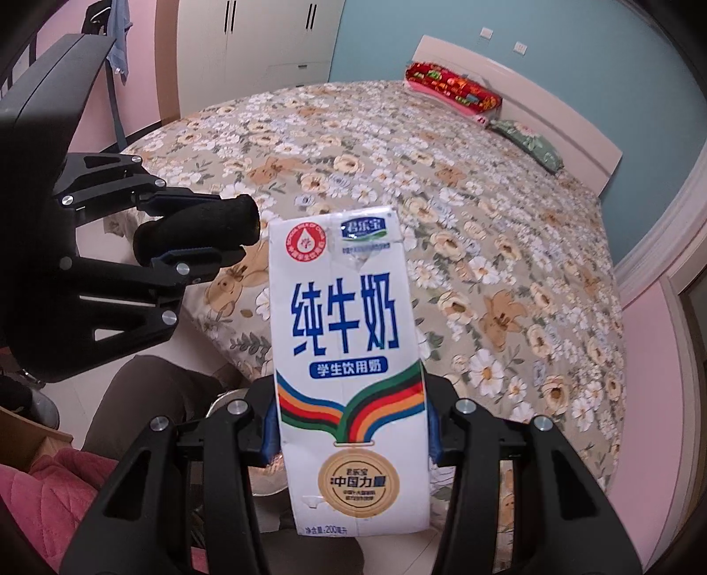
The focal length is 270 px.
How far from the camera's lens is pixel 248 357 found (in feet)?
1.269

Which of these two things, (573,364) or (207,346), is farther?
(207,346)

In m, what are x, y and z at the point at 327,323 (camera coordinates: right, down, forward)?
(-0.007, 0.011, 0.087)

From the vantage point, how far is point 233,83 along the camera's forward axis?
150.4 centimetres

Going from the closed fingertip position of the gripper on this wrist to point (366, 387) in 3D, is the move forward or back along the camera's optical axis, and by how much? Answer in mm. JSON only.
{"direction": "back", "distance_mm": 48}

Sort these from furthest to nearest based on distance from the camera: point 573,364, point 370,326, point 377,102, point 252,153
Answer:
1. point 377,102
2. point 252,153
3. point 573,364
4. point 370,326

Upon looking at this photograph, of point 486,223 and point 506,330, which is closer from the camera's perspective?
point 506,330

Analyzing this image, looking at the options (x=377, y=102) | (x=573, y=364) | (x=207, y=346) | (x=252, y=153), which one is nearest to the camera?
(x=573, y=364)

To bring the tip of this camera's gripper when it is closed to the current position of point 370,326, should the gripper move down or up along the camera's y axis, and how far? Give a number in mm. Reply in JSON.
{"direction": "up", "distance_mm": 25}

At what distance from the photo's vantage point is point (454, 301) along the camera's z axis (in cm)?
46.5

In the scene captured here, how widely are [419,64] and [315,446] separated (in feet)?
6.555

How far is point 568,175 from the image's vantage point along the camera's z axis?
50.30 inches

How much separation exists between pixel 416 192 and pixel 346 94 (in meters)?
0.934

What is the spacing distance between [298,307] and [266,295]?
0.333 m

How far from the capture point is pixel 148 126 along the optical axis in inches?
61.76

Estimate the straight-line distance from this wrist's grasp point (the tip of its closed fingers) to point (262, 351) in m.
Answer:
0.289

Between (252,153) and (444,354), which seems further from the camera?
(252,153)

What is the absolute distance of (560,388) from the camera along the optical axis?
1.323 ft

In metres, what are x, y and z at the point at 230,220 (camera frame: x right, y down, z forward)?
(-0.065, -0.038, 0.135)

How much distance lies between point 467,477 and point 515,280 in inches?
24.20

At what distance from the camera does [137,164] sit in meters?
0.117

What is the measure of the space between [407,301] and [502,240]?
67.1cm

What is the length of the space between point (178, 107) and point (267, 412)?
2.199m

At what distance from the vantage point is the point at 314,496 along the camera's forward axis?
0.239 feet

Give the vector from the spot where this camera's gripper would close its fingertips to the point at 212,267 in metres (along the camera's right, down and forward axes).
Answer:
(-0.077, -0.049, 0.006)

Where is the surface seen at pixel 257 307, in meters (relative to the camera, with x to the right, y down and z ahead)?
(-0.140, 0.025, 0.394)

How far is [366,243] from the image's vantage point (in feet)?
0.295
